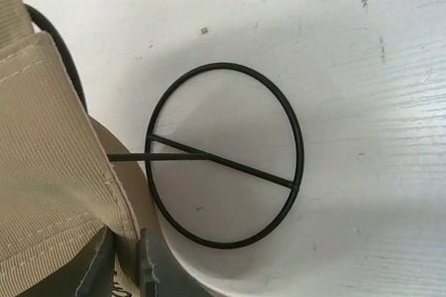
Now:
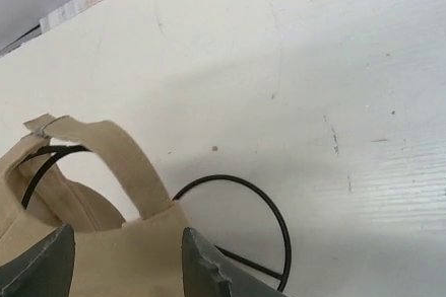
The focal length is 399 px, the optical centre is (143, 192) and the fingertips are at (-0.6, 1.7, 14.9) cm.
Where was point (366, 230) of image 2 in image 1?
[405, 110]
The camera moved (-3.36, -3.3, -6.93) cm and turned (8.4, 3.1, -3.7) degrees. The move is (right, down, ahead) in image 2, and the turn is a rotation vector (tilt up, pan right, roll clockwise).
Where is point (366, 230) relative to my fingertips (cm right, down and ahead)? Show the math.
In image 1: (405, 110)
Lens distortion: small
With the camera's turn undone = (405, 110) rotated by (-8.4, -3.1, 3.7) degrees = (374, 187)
Disparity in y = 187 − 230 = -43 px
Pixels from centre = 187 − 192 = -5 px
Depth = (focal length × move down − pixels from centre × move ahead) ÷ disparity = (399 × (-3.3) − (-5) × (-6.93)) ÷ (-43) = (-1316.7 − 34.65) ÷ (-43) = -1351.35 ÷ (-43) = 31.4 cm
Right of the camera ≈ 17.7 cm
Down from the camera ≈ 3.0 cm
From the fingertips = (right, down, depth) − fingertips = (17.7, 3.0, 31.4) − (-0.6, 1.7, 14.9) = (18.3, 1.3, 16.5) cm
Between the fingers? no
